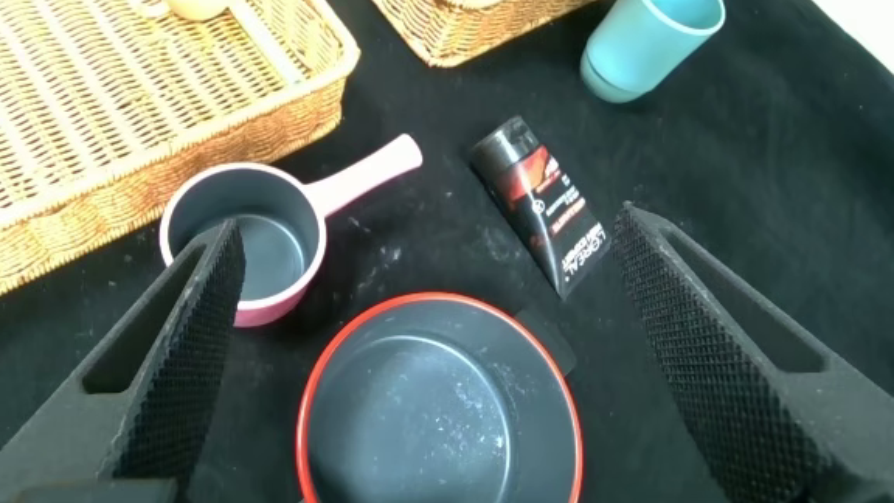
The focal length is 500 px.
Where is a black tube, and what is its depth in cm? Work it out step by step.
Position in the image: (533, 191)
Endpoints: (493, 132), (588, 271)
Apparent size = √((588 - 493)² + (271 - 132)²) = 168 px
Actual size ≈ 12.7 cm
Depth = focal length · actual size / apparent size = 500 · 12.7 / 168 = 37.8 cm
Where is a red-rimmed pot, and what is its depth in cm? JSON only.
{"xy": [440, 426], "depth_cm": 31.0}
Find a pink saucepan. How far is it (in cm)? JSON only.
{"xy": [250, 193], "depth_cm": 31.0}
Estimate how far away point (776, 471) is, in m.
0.07
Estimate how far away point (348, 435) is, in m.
0.29
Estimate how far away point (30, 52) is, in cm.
33.7
